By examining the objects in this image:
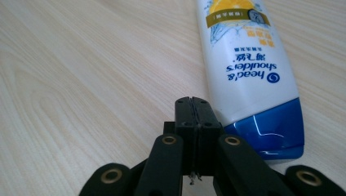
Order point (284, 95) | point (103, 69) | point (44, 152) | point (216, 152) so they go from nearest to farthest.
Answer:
point (216, 152)
point (284, 95)
point (44, 152)
point (103, 69)

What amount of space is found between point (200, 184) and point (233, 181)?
44 millimetres

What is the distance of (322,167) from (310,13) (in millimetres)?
146

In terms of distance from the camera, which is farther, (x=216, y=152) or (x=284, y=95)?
(x=284, y=95)

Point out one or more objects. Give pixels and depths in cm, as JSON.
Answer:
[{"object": "bottle", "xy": [245, 69], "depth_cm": 11.3}]

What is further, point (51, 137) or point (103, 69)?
point (103, 69)

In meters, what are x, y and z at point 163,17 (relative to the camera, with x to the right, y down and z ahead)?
(-0.011, -0.087, 0.193)

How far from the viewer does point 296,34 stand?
0.539ft

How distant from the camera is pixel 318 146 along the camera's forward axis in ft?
0.39

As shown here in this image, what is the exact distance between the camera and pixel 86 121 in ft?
0.48

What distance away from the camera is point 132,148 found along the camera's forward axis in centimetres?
13.2

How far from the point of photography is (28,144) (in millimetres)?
142

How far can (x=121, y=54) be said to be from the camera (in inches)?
6.90

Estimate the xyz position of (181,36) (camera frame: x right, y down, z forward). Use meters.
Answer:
(0.009, -0.062, 0.178)

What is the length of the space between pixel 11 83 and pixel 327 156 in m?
0.27

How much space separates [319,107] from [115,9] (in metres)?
0.22

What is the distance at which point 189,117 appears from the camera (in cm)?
8.2

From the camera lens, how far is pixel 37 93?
0.17m
